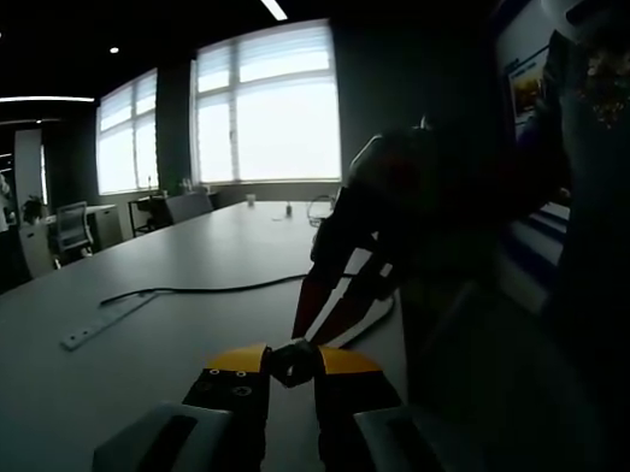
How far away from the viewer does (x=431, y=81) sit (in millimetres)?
1898

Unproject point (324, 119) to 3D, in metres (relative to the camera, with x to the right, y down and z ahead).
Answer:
(0.115, -1.162, 2.373)

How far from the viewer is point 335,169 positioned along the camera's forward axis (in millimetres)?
2484

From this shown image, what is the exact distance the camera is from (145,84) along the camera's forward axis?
284.7 cm

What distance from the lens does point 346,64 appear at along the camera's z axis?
2096 millimetres

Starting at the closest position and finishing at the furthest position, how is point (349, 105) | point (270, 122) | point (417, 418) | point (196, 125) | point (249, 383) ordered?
point (417, 418) → point (249, 383) → point (349, 105) → point (270, 122) → point (196, 125)

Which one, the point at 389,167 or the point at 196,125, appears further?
the point at 196,125

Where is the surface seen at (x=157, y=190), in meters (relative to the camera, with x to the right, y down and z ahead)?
(-2.270, -0.660, 3.146)

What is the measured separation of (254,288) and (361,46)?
252.0 cm

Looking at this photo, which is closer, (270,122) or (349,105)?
(349,105)

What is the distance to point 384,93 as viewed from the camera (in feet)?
6.806

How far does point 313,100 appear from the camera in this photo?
2.348 m

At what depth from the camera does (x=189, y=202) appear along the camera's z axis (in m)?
1.637

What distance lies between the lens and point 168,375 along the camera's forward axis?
0.302m

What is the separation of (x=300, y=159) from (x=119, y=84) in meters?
3.774

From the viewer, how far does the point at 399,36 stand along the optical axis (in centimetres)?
184.7

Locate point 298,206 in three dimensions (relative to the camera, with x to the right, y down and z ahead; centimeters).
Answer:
(-12.4, -21.9, 188.3)

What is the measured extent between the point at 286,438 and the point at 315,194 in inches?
94.93

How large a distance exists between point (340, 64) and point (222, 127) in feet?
5.040

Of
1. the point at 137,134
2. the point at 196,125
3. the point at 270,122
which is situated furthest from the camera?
the point at 137,134

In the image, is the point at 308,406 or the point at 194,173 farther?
the point at 194,173

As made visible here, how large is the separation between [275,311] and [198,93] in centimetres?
324.2

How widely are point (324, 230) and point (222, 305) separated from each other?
0.419 m
